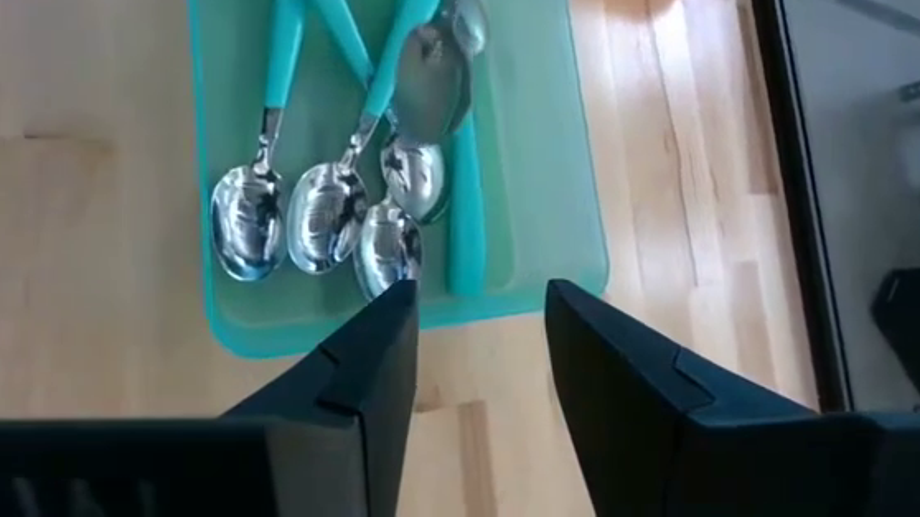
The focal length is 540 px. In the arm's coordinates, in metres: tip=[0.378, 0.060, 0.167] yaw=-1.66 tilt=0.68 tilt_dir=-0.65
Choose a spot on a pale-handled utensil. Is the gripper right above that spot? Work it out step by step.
Pale-handled utensil: pixel (251, 186)
Spot straight below the gripper: (329, 321)
Error right in the picture ≈ -0.042 m
Error up in the picture ≈ 0.058 m
Picture right, in the arm's axes = (cos(yaw), sin(yaw)) = (cos(-1.66), sin(-1.66)) = (-0.089, -0.996)
Picture up, in the arm's axes = (-sin(yaw), cos(yaw)) = (0.996, -0.089)
Move = error right × picture right + error up × picture up = -0.042 × (-0.089, -0.996) + 0.058 × (0.996, -0.089) = (0.062, 0.037) m
Goal = tip + move = (0.378, 0.060) + (0.062, 0.037) = (0.440, 0.097) m
Length of the move = √(0.062² + 0.037²) = 0.072 m
Lined up (within 0.02 m)? 0.072 ≥ 0.02, so no
